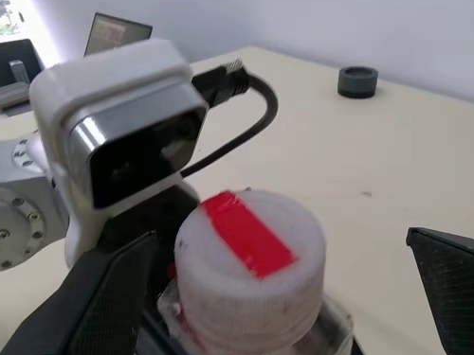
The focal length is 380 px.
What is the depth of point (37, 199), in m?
0.201
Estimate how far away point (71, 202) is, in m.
0.132
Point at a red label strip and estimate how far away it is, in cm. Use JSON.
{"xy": [262, 251], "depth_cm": 10.0}
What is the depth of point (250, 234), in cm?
10.5
